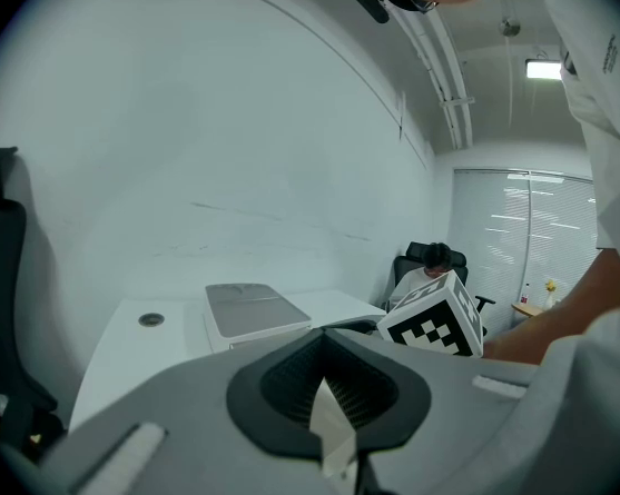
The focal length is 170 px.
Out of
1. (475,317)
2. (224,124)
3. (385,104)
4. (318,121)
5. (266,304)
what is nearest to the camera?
(475,317)

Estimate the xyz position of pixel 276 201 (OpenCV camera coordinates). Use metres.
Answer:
(-0.130, -0.177, 0.636)

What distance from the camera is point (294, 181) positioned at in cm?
66.9

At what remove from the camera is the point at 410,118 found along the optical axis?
1327mm

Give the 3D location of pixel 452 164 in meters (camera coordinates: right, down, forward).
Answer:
(2.069, -1.250, 1.823)

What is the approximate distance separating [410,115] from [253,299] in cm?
216.0

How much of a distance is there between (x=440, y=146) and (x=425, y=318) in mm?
3126

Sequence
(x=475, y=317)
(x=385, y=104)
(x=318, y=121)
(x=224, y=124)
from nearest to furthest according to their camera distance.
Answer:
(x=475, y=317) → (x=224, y=124) → (x=318, y=121) → (x=385, y=104)

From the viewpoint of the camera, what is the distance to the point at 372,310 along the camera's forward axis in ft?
2.247

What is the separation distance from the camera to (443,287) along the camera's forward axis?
0.320ft

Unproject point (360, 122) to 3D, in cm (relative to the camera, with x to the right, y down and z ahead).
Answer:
(29.3, -76.7, 86.0)

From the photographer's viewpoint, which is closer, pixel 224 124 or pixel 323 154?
pixel 224 124

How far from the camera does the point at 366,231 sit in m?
1.045

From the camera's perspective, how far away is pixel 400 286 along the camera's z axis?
1192 mm

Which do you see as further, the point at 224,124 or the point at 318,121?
the point at 318,121

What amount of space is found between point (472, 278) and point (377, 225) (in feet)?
5.851

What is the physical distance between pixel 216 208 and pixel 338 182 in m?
0.590

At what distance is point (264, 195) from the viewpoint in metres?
0.602

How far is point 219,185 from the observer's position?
0.499 meters

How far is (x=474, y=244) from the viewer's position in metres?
1.614

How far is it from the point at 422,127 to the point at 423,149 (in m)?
0.318

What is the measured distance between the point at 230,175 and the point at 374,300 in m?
1.286
